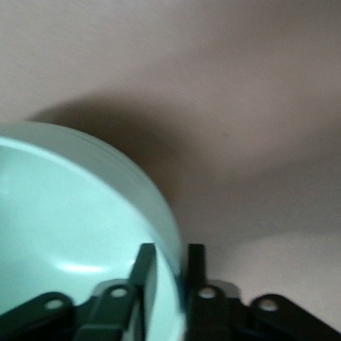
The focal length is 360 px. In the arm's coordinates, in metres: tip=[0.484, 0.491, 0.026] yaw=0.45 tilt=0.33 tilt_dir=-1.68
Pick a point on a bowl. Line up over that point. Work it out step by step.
Bowl: at (18, 226)
Going straight down, the gripper lands at: (187, 224)
Gap right in the picture ≈ -0.091 m
Gap up in the picture ≈ -0.004 m
Picture right, in the arm's axes = (cos(yaw), sin(yaw)) = (cos(0.45), sin(0.45)) = (0.900, 0.435)
Picture up, in the arm's axes = (-sin(yaw), cos(yaw)) = (-0.435, 0.900)
Move = gap right * picture right + gap up * picture up = -0.091 * (0.900, 0.435) + (-0.004) * (-0.435, 0.900) = (-0.080, -0.043) m
Target = tip + move = (0.484, 0.491) + (-0.080, -0.043) = (0.404, 0.448) m
Length of the move = sqrt((-0.080)^2 + (-0.043)^2) = 0.091 m
Lined up already (within 0.02 m)? 0.091 >= 0.02, so no
